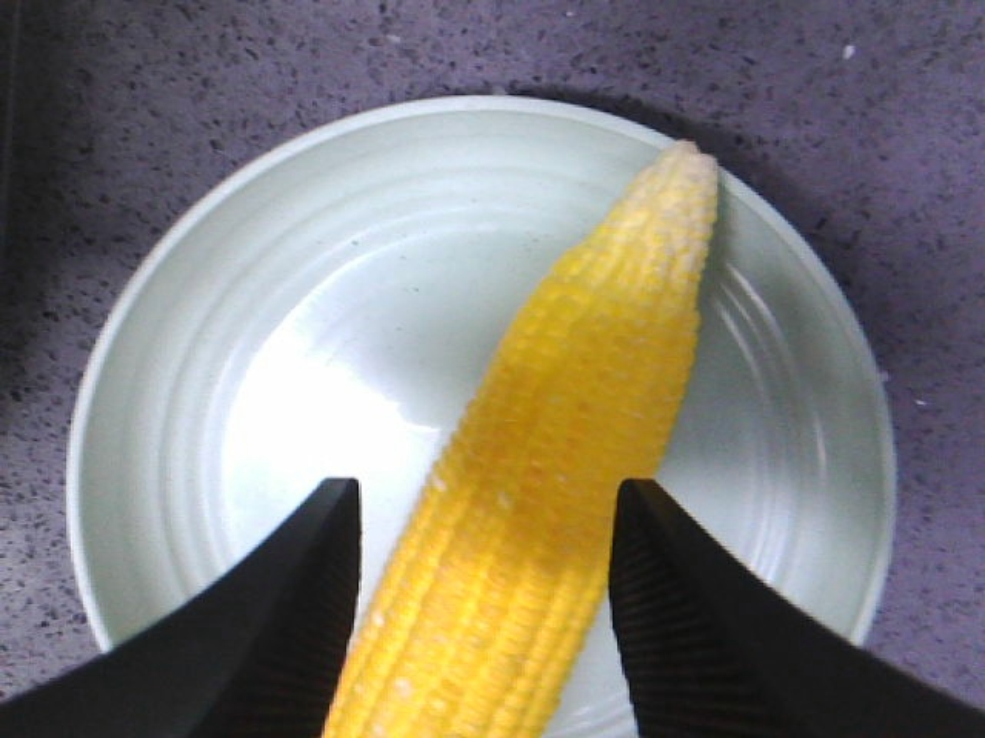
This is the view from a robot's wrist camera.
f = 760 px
Q1. Q: lateral offset of the white plate at (x=302, y=337) from the end effector's fingertips. Report lengths in millimeters.
A1. left 48 mm

Q2. To aim at the corn at (x=484, y=606), where should the TCP go, across and up or down? Report lengths in millimeters.
A2. left 1 mm / down 46 mm

Q3. if the hand moves 20 mm straight ahead, does it still fall short of the corn at (x=484, y=606)
Yes or no?
A3. yes

